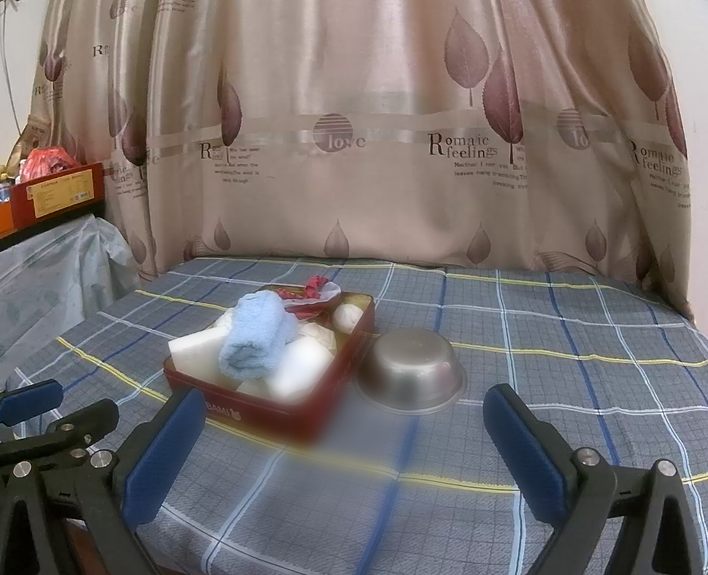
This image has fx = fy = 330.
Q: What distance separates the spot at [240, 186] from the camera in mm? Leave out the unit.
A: 650
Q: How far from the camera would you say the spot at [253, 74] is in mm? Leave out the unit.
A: 543
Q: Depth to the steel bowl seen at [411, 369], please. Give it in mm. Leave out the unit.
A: 319
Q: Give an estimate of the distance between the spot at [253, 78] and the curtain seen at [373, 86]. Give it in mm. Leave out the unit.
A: 241
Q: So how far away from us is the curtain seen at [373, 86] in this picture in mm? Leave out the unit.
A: 530
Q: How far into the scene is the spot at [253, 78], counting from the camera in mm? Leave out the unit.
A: 545
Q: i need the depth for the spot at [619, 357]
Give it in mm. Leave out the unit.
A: 351
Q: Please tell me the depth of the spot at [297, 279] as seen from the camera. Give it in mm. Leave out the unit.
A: 628
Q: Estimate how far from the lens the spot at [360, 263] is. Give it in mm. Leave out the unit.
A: 668
